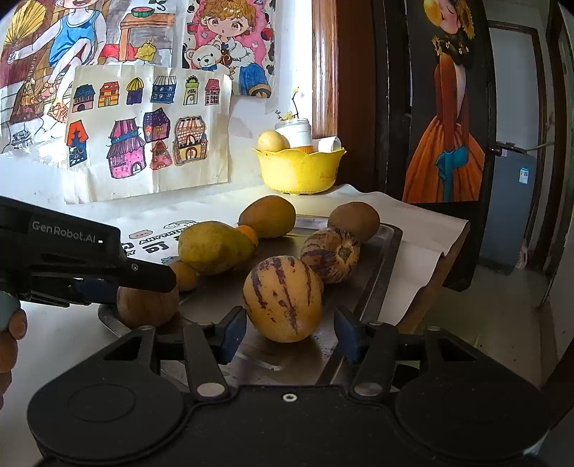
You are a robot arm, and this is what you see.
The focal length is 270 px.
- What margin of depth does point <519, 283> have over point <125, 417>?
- 50.8 in
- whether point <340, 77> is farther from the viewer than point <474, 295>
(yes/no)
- no
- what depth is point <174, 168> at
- 19.2 in
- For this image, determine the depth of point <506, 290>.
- 50.7 in
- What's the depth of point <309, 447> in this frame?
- 1.6 in
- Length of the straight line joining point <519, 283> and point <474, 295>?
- 20.6 in
